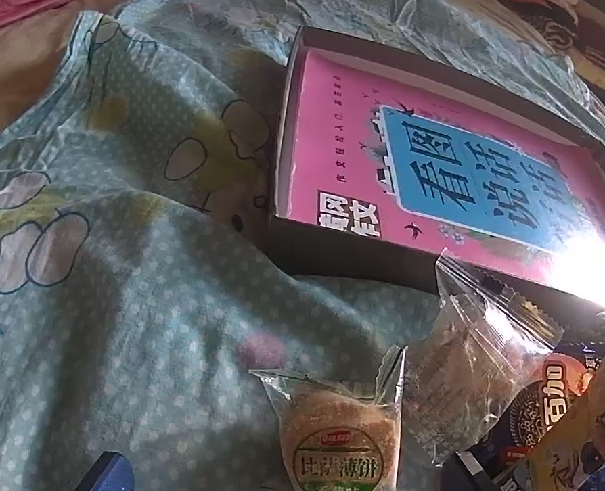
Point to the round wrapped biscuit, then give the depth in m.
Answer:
(342, 448), 0.106 m

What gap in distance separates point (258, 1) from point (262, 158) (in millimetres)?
307

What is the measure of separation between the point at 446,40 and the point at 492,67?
0.233ft

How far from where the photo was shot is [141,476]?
106 mm

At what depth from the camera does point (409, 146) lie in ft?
0.863

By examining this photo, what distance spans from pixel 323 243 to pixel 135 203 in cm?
7.9

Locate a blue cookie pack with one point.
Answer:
(543, 421)

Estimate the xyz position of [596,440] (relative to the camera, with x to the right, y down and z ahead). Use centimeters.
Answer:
(8.2, 4.7, 8.4)

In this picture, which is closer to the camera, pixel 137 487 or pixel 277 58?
pixel 137 487

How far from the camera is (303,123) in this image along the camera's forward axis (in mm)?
247

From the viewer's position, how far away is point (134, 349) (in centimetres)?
12.6

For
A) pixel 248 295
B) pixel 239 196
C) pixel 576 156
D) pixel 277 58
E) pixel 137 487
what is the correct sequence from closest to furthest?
pixel 137 487 → pixel 248 295 → pixel 239 196 → pixel 277 58 → pixel 576 156

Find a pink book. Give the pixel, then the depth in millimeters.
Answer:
[435,177], 246 millimeters

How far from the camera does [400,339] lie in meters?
0.156

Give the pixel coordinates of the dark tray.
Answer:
(340, 248)

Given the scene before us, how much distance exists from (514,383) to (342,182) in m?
0.133

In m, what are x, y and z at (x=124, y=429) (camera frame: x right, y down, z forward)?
(-0.056, 0.055, 0.113)

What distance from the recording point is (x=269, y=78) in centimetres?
27.7

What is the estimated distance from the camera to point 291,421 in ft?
0.359

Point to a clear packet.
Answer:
[476,373]

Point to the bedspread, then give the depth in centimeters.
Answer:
(137, 312), 13.3 centimeters

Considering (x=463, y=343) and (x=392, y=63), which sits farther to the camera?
(x=392, y=63)

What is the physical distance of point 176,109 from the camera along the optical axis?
217 millimetres
